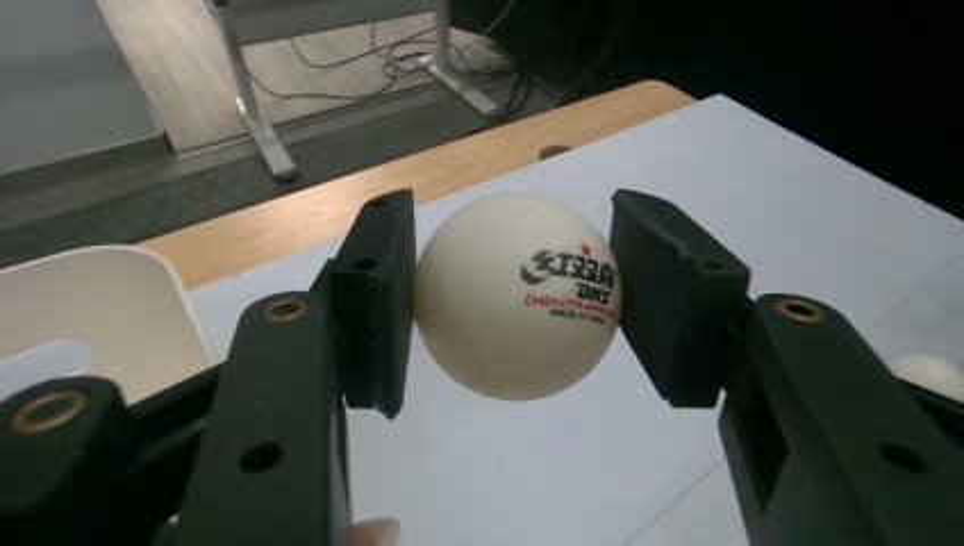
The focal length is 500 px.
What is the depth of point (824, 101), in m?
1.092
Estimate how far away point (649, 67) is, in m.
1.549
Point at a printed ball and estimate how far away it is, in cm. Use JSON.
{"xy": [517, 299], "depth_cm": 9.5}
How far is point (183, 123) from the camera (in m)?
1.728
